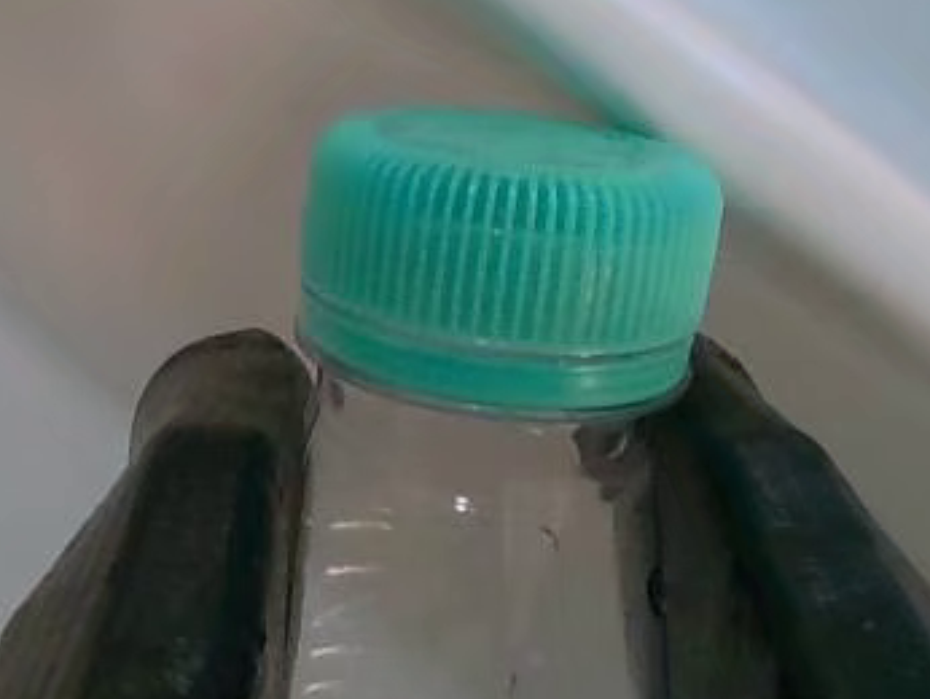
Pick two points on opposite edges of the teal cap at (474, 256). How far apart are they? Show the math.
Real span ~ 3.1 cm
Edge pixels: (305, 233), (709, 290)
Apparent span = sqrt((709 - 305)**2 + (290 - 233)**2) = 408 px
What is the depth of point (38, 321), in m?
0.151
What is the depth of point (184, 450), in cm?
7.3
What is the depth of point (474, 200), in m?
0.073
